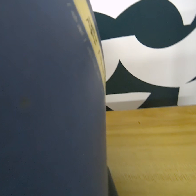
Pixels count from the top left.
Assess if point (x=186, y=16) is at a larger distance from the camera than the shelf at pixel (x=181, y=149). Yep.
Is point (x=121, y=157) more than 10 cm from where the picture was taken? Yep.
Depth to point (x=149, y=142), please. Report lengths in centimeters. 18.9 cm.
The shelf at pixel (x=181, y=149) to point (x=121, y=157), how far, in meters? 0.071 m.
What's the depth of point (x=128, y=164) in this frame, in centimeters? 17.5 cm.
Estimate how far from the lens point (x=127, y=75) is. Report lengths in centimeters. 30.4 cm.
